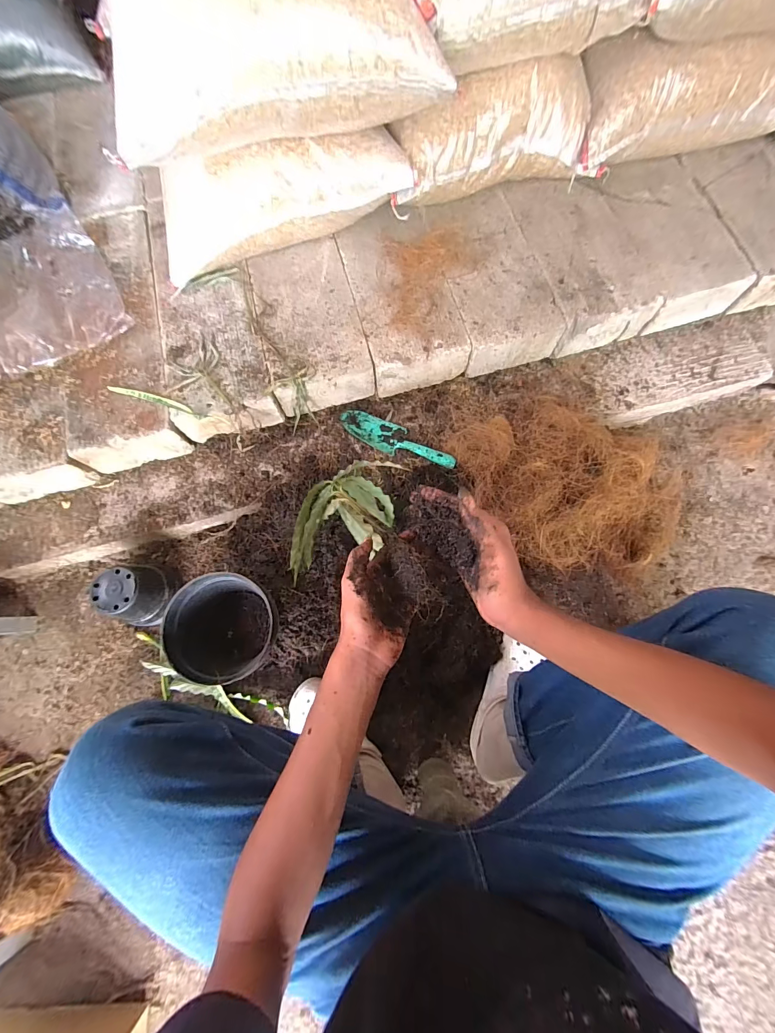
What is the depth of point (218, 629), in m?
0.597
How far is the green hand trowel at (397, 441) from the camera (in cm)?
78.7
